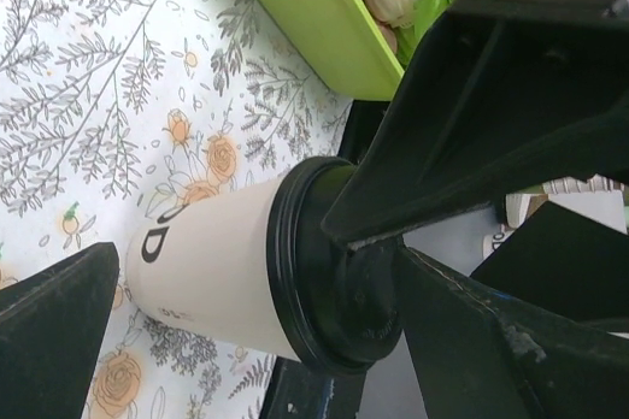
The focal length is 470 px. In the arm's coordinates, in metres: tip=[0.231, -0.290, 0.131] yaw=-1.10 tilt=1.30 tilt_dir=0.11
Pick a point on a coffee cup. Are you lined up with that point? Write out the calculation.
Coffee cup: at (209, 266)
Spot straight below the gripper: (66, 272)
Error right in the picture ~ 0.023 m
Error up in the picture ~ 0.001 m
Picture right, in the arm's axes = (cos(yaw), sin(yaw)) = (cos(-1.10), sin(-1.10)) = (0.454, -0.891)
Picture up, in the arm's axes = (-sin(yaw), cos(yaw)) = (0.891, 0.454)
Move = error right * picture right + error up * picture up = 0.023 * (0.454, -0.891) + 0.001 * (0.891, 0.454) = (0.011, -0.020) m
New position = tip + move = (0.231, -0.290) + (0.011, -0.020) = (0.242, -0.310) m
Distance to move = sqrt(0.011**2 + (-0.020)**2) = 0.023 m
Lined up (within 0.02 m)? 0.023 >= 0.02, so no
